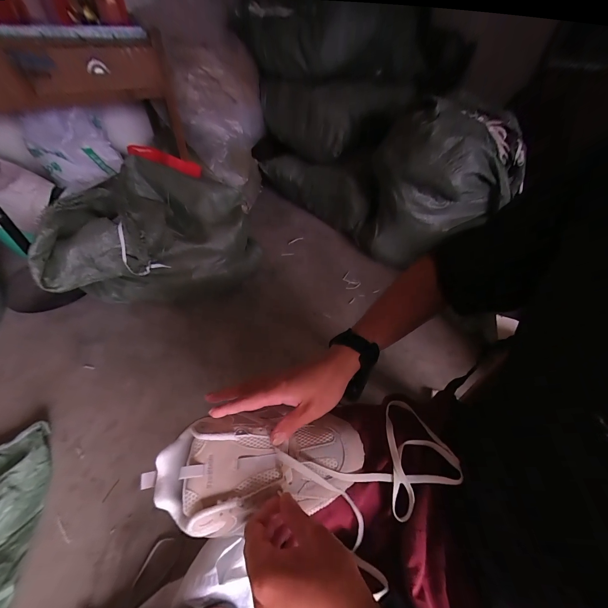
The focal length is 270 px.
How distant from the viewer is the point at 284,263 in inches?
55.83

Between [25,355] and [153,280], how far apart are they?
0.578m

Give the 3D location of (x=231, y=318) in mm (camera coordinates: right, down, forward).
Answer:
(-293, 59, 1087)

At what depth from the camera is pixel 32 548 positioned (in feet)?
2.006

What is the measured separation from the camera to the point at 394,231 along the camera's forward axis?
3.953 feet

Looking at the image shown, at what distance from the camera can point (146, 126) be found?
5.271ft

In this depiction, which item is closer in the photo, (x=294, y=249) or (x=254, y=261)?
(x=254, y=261)

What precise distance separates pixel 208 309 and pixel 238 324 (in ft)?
0.449

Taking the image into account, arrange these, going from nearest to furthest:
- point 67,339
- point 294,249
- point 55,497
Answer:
point 55,497, point 67,339, point 294,249

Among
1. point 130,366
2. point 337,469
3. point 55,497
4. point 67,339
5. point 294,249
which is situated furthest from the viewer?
point 294,249

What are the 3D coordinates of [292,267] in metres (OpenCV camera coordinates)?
(-0.059, -0.191, 1.403)

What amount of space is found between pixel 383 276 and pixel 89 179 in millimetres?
1540

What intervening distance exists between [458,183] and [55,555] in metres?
1.521

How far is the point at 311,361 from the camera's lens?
1.085 metres

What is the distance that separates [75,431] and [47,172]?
126.1cm

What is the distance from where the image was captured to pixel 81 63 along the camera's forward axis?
95.0 cm

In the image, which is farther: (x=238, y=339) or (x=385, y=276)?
(x=385, y=276)

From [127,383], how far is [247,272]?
622 millimetres

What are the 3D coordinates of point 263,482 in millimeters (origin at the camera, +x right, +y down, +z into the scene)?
(-45, 200, 300)

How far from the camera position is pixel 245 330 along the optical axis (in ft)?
3.577

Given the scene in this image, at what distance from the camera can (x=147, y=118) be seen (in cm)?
153.9

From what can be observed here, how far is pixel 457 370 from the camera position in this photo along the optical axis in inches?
39.53

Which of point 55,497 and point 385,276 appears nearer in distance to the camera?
point 55,497
